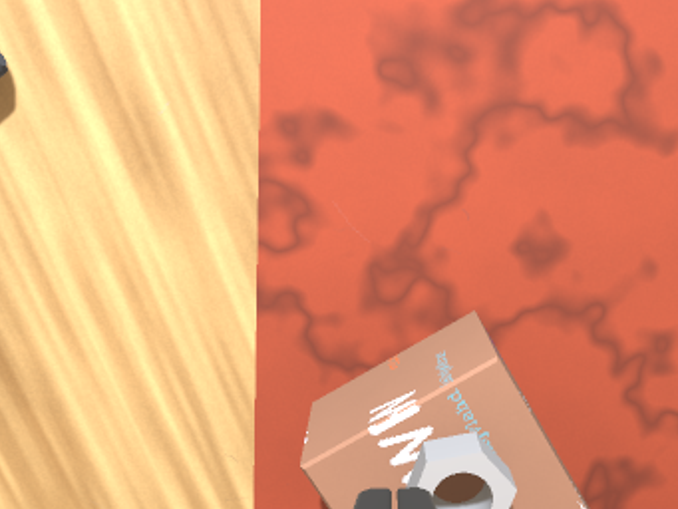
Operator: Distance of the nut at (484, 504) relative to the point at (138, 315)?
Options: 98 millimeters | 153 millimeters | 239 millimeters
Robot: 98 millimeters
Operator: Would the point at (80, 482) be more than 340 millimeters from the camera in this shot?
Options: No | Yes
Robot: No
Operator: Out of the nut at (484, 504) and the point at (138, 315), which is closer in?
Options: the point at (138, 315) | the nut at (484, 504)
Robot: the nut at (484, 504)
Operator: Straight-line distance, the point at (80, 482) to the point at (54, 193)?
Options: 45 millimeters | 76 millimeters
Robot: 76 millimeters
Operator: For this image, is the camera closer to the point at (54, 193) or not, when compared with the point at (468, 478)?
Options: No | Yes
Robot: No
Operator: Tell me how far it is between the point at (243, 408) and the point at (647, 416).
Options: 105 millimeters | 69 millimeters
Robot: 105 millimeters
